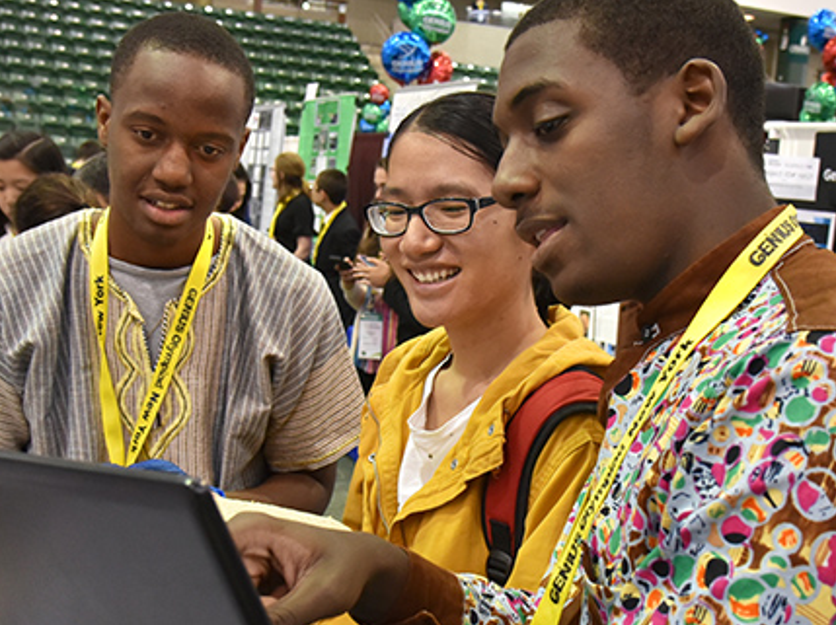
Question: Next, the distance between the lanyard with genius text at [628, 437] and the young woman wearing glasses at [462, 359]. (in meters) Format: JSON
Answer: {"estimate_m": 0.72}

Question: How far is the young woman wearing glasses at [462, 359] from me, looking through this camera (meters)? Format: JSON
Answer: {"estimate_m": 1.69}

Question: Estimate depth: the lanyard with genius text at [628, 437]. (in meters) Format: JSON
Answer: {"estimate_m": 0.97}

